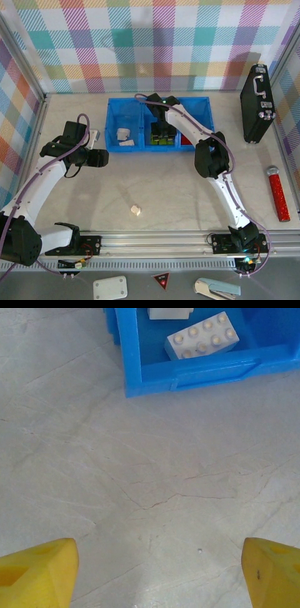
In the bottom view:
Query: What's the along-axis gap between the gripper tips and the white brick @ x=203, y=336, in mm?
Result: Approximately 185 millimeters.
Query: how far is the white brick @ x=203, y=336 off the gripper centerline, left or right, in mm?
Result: 42 millimeters to the right.
